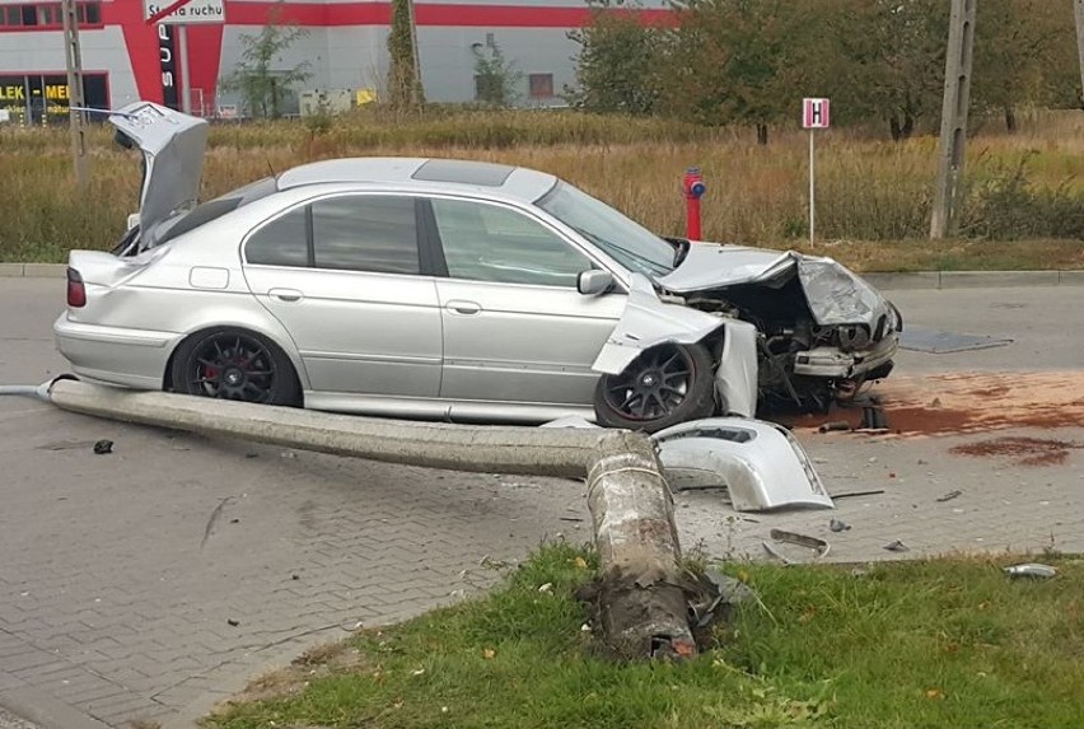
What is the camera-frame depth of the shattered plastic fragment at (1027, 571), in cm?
585.2
